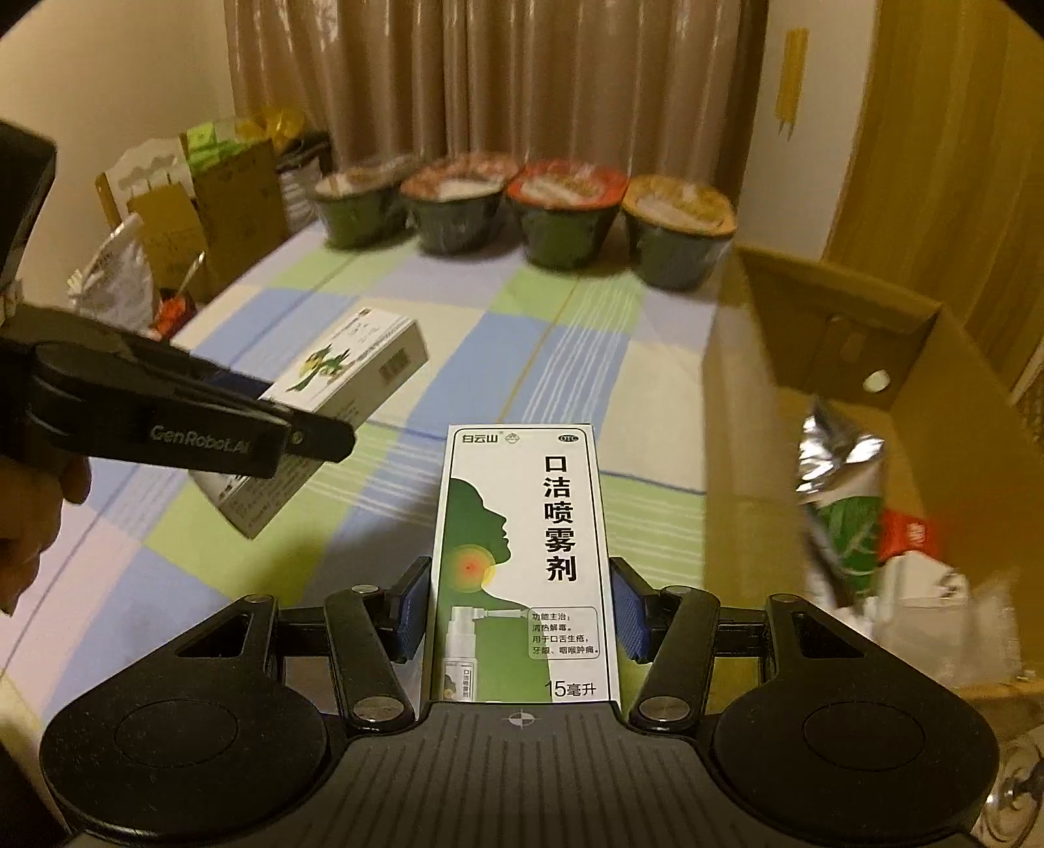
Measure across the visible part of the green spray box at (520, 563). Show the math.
Physical size ~ 4.9 cm
Edge pixels: (433, 563), (608, 563)
Apparent size = 608 - 433 = 175 px
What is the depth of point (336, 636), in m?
0.077
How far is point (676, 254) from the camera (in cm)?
46.2
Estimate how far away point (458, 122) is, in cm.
124.3
